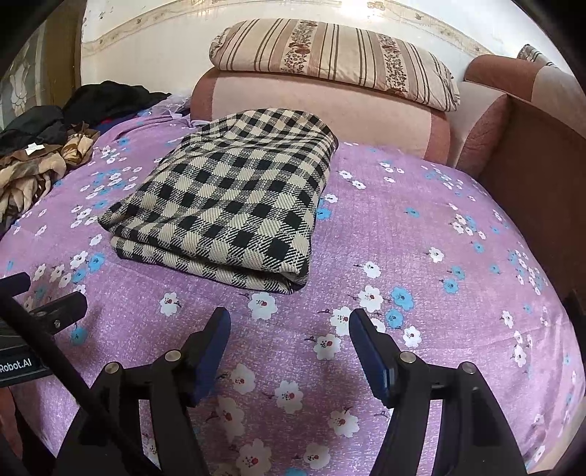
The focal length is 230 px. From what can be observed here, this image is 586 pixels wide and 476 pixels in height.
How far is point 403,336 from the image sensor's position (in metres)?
0.157

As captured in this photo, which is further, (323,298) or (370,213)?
(370,213)

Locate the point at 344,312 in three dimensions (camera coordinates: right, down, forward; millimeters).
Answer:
(43, 47, 171)

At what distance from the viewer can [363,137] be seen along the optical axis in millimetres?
530

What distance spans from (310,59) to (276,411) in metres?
0.668

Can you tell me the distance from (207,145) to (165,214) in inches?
4.45

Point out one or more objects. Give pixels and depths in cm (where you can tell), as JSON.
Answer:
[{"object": "pink bolster", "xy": [322, 110], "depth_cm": 50.4}, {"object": "striped pillow", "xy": [330, 62], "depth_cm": 41.9}, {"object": "brown headboard", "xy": [542, 154]}]

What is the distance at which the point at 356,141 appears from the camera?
53.8 centimetres

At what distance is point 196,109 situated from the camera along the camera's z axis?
536 mm

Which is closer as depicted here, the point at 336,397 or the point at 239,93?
the point at 336,397

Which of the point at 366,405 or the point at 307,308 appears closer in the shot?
the point at 366,405

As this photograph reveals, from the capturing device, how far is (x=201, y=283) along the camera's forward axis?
176 millimetres

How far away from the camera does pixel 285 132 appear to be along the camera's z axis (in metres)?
0.308

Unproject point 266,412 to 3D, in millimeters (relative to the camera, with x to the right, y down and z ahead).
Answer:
(-14, 96, 109)

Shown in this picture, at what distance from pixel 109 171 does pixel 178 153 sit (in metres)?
0.241

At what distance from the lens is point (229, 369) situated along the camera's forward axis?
0.418 feet

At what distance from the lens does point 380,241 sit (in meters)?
0.240

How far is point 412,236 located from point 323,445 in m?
0.246
